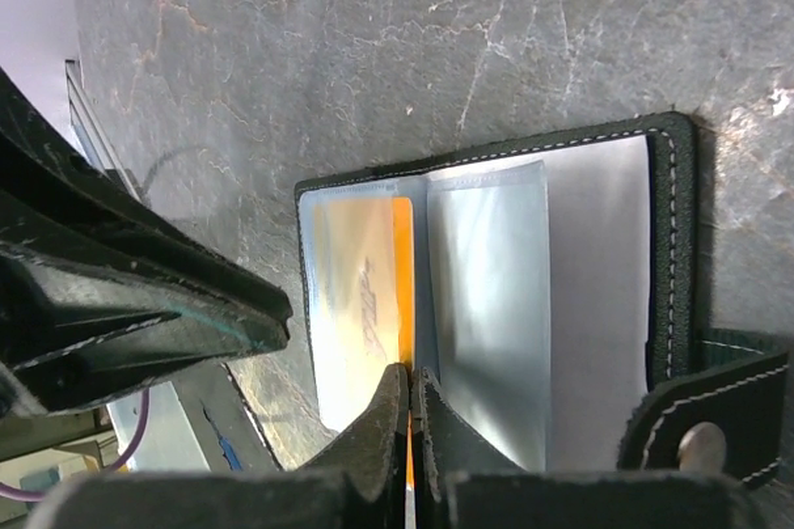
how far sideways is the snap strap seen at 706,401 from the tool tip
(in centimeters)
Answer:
4.7 centimeters right
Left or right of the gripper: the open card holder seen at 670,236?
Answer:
right
